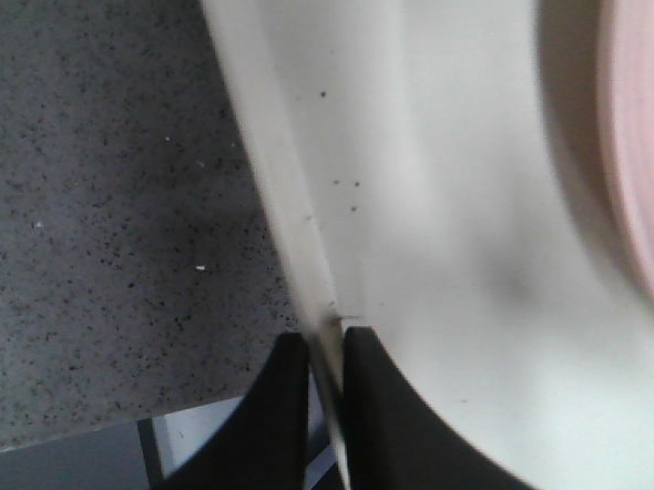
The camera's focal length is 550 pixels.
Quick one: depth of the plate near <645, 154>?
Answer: approximately 118mm
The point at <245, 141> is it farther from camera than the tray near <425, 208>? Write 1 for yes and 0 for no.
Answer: 1
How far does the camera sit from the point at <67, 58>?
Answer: approximately 260mm
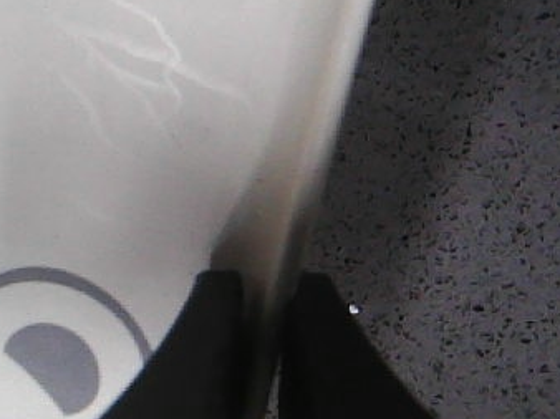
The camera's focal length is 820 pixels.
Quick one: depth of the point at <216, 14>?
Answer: approximately 117mm
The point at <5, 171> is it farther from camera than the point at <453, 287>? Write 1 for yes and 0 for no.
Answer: 0
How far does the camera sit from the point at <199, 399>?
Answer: approximately 84mm
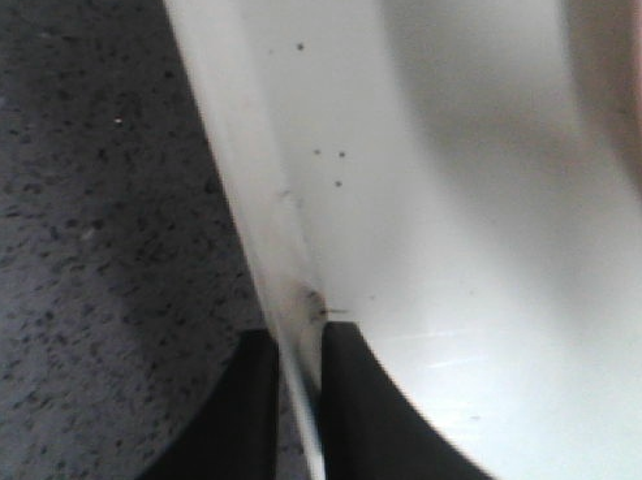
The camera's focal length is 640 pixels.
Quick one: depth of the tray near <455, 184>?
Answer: approximately 143mm
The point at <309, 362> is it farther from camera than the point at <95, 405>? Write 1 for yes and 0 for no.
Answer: 0
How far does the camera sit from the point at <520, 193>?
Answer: approximately 144mm
